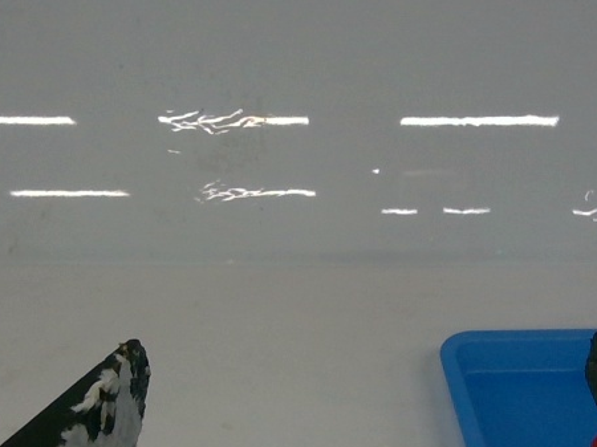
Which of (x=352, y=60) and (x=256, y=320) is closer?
(x=256, y=320)

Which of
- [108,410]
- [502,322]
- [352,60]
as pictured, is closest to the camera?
[108,410]

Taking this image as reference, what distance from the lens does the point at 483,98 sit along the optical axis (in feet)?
2.06

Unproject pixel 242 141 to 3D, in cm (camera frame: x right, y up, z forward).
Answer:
(-6.7, 9.8, 65.3)

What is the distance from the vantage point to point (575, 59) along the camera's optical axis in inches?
24.19

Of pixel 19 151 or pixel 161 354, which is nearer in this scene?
pixel 161 354

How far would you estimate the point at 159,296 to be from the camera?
0.60m

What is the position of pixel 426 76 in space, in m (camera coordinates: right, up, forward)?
(0.150, 0.173, 0.627)

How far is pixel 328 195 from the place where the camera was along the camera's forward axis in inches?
25.77

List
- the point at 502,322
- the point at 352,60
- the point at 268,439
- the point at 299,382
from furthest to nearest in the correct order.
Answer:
the point at 352,60 → the point at 502,322 → the point at 299,382 → the point at 268,439

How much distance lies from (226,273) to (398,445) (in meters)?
0.30

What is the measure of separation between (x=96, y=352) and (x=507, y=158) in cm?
50.0

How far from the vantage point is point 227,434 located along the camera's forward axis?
1.390 feet

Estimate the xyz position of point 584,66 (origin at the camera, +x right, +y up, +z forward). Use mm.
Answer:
(335, 184, 615)

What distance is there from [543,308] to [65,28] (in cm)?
62.4

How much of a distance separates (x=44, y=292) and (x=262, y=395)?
0.30 metres

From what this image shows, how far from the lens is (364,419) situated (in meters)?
0.43

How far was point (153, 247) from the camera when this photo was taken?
0.68 m

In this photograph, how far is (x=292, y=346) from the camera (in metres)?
0.51

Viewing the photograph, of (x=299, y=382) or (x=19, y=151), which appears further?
(x=19, y=151)

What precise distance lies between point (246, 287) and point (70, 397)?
0.53 metres

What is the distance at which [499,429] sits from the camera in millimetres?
411

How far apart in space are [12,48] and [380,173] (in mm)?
457
